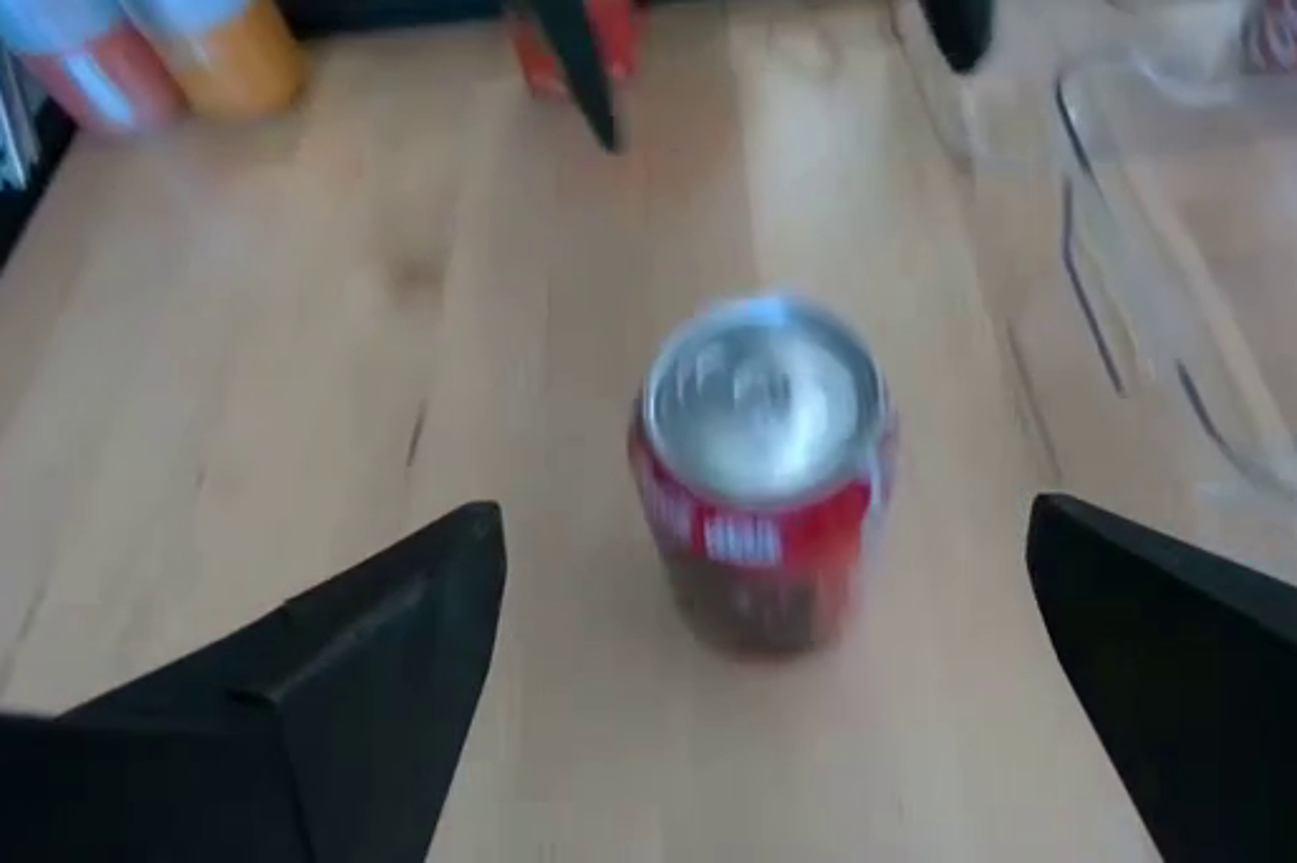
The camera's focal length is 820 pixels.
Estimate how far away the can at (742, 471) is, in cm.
19.4
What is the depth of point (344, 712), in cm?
6.6
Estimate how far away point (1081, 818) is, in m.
0.241
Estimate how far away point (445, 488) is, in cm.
31.7
